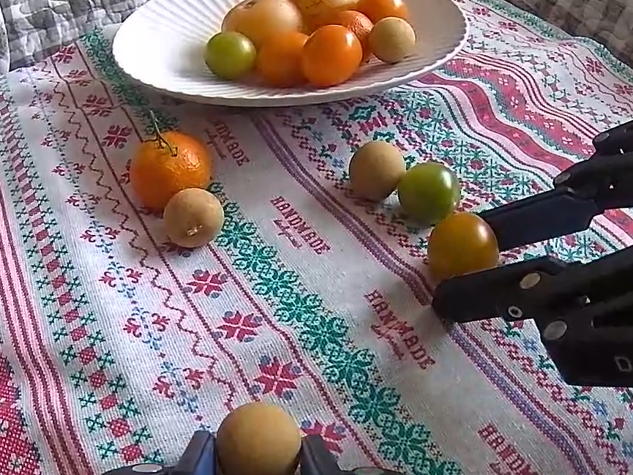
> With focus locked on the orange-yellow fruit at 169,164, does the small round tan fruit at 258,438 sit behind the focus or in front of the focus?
In front of the focus
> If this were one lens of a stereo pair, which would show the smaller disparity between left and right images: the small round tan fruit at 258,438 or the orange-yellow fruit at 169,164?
The orange-yellow fruit
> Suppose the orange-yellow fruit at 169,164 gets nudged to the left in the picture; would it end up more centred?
No
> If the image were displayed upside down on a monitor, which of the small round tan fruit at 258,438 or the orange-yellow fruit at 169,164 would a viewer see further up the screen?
The small round tan fruit
